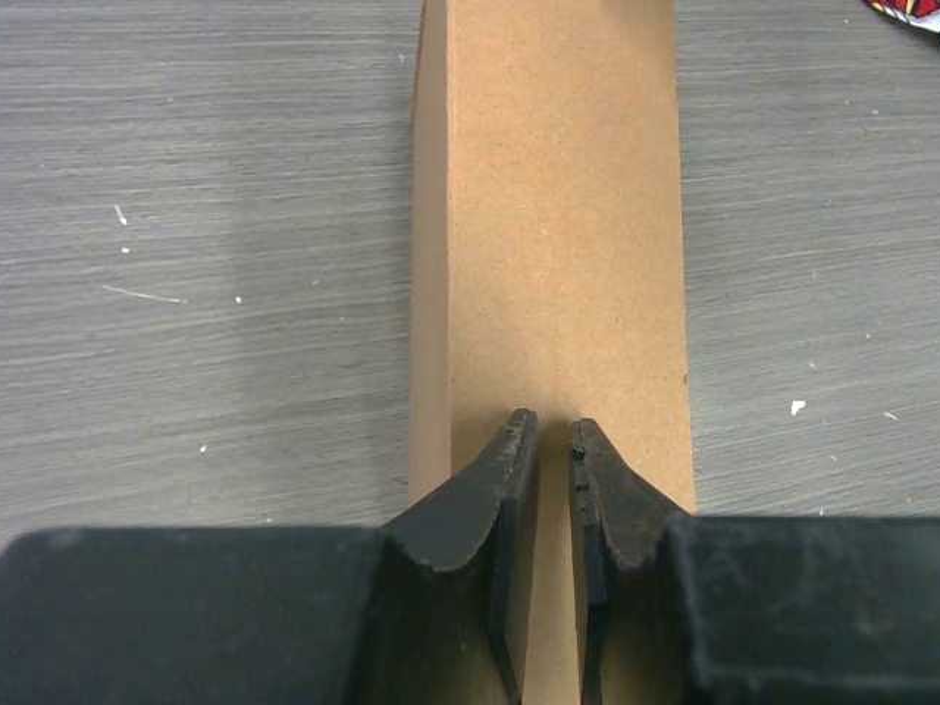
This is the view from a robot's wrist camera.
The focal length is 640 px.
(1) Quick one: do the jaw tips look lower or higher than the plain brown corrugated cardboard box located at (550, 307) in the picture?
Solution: lower
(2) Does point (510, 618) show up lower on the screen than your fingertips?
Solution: yes
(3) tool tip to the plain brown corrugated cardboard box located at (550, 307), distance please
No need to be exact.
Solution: 0.03 meters
